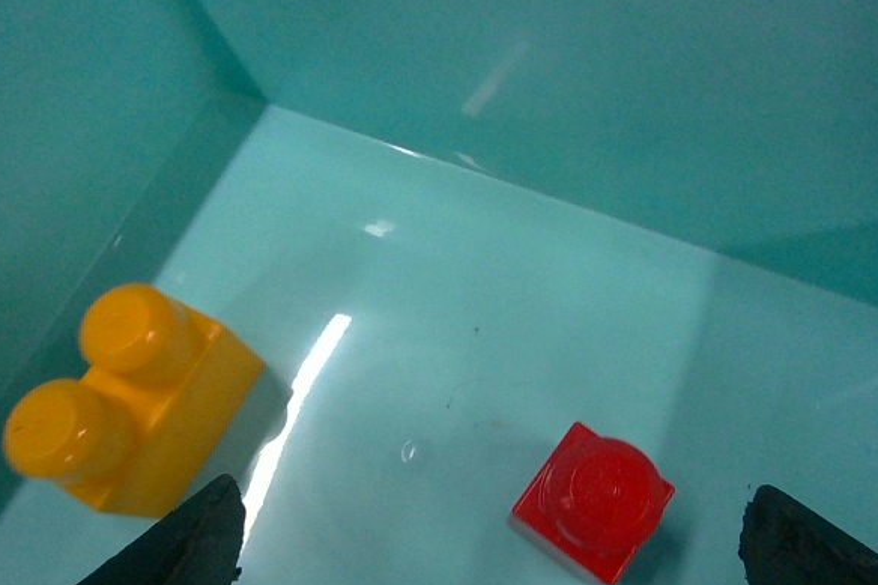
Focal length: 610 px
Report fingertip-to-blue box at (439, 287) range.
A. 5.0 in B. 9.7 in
A
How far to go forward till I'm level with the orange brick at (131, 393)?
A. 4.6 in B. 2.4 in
B
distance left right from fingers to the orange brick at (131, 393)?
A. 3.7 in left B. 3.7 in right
A
